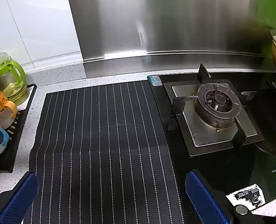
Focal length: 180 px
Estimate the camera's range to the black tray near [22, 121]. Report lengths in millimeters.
408 mm.
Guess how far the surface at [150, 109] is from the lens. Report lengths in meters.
0.435 m.
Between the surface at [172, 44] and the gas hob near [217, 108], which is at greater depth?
The surface at [172, 44].
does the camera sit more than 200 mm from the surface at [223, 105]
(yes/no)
Yes.
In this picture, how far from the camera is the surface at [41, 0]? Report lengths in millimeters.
322 mm.
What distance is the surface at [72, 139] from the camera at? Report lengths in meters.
0.374 m.
